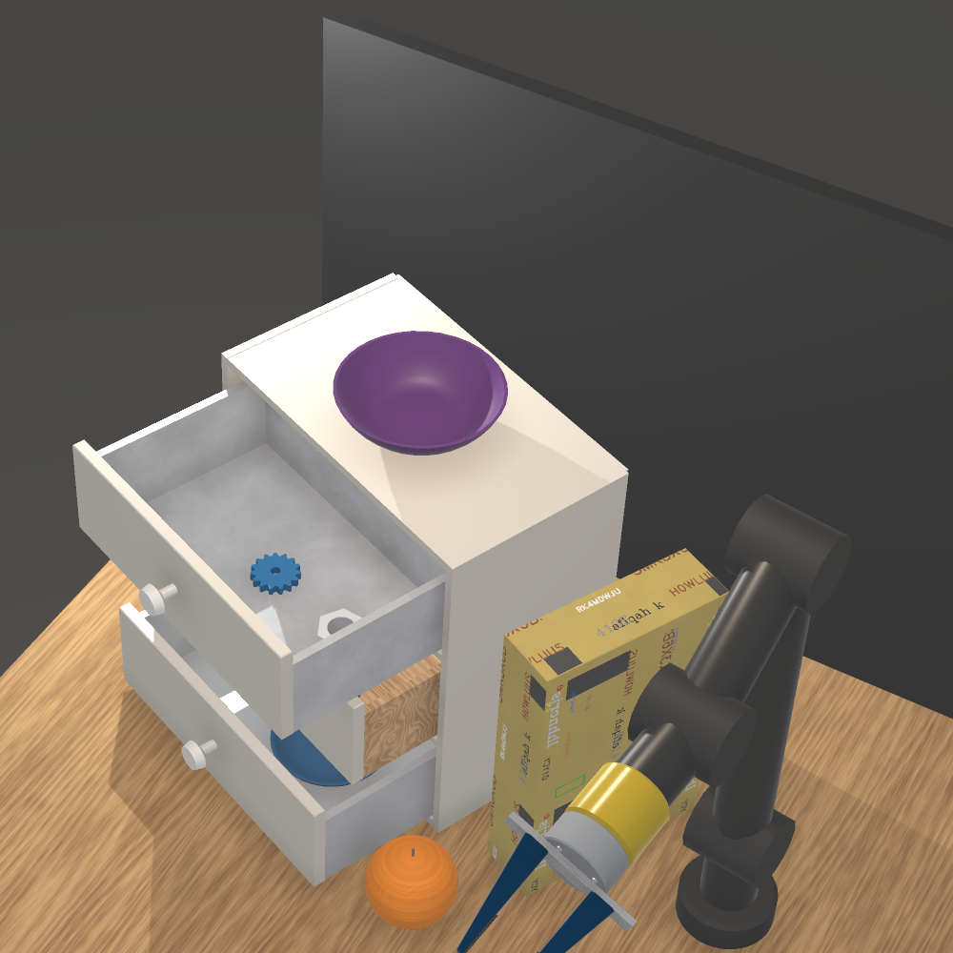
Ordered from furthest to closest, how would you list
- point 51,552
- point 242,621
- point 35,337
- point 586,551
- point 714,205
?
1. point 35,337
2. point 51,552
3. point 714,205
4. point 586,551
5. point 242,621

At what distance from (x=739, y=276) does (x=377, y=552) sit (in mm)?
499

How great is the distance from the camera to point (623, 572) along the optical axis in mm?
2858

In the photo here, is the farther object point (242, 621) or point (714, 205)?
point (714, 205)

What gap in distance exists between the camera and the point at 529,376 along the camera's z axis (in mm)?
2742

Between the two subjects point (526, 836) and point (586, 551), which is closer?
point (526, 836)

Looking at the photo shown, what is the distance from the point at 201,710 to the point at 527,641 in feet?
1.176

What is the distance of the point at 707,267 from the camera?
2523 mm

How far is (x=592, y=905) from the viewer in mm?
1841

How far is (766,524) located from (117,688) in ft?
2.540

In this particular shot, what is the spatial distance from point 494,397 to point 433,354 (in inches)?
3.06

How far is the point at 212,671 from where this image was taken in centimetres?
245.5

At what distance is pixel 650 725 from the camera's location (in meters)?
1.905

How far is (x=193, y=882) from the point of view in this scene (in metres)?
2.288

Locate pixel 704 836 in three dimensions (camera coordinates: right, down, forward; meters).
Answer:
(0.196, 0.309, 2.193)

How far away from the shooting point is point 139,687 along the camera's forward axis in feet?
7.939

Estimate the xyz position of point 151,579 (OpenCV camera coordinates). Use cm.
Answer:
(-27.9, 8.9, 218.8)
